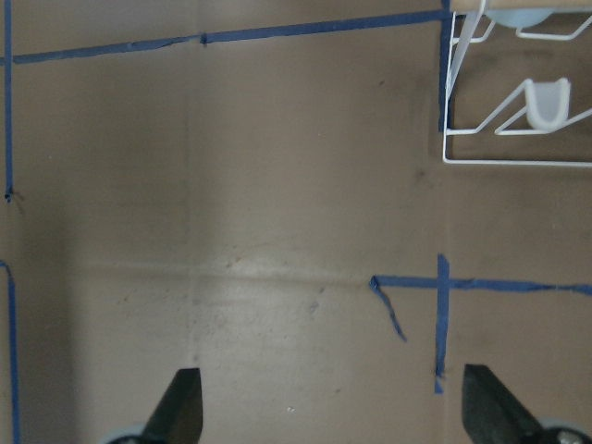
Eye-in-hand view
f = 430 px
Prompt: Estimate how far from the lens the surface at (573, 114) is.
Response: The scene depth at the surface at (573, 114) is 35.4 cm.

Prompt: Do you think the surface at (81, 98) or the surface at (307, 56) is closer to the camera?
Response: Of the surface at (81, 98) and the surface at (307, 56), the lower depth value goes to the surface at (307, 56).

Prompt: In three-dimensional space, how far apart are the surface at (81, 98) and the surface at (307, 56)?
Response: The surface at (307, 56) lies at a distance from the surface at (81, 98) of about 25.8 cm.

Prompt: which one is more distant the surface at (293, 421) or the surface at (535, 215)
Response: Looking at the surface at (293, 421) and the surface at (535, 215), the one further back is the surface at (293, 421).

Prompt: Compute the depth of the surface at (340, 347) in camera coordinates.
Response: In this image, the depth of the surface at (340, 347) is roughly 41.2 cm.

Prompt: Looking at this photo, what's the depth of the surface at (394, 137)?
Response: The surface at (394, 137) sits 39.2 cm from the camera.

